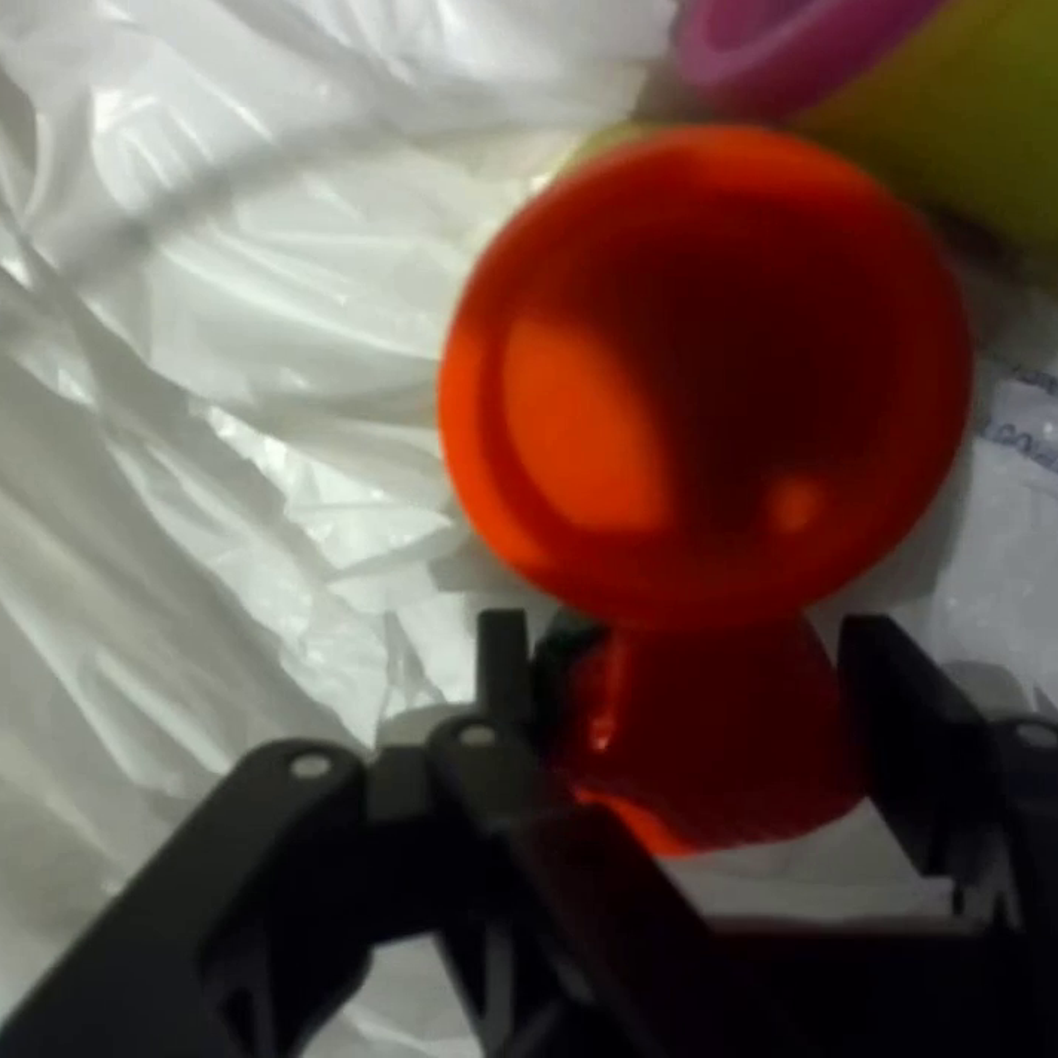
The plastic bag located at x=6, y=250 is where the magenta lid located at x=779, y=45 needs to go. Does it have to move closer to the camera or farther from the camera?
farther

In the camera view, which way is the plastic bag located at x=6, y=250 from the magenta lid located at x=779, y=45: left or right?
left

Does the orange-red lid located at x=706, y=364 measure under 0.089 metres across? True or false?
true

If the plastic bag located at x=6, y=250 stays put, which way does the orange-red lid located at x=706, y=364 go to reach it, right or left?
left

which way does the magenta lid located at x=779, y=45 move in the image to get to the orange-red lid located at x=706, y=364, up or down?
down

